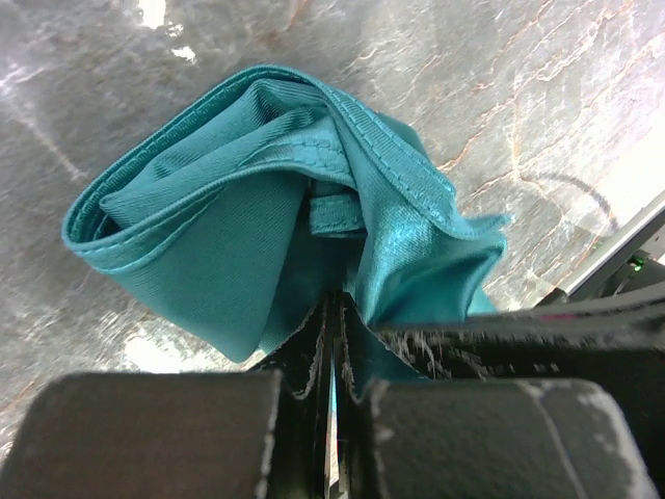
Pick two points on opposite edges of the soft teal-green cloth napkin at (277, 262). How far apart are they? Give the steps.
Actual size ≈ 8.1 cm
Endpoints: (223, 351), (372, 111)
Apparent size = √((372 - 223)² + (351 - 111)²) = 282 px
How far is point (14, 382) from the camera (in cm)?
10.1
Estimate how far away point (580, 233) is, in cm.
27.8
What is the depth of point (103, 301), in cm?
10.4
